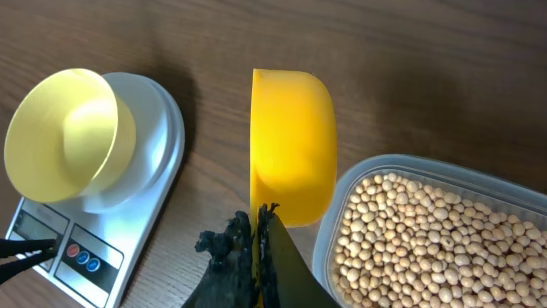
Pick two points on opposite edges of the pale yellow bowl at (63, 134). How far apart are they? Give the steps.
Actual size ~ 11.6 cm
Edge pixels: (4, 149), (132, 118)
Size in pixels = sqrt((132 - 4)**2 + (149 - 118)**2) = 132 px
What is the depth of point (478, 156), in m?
0.258
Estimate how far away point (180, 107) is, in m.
0.348
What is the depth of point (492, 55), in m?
0.278
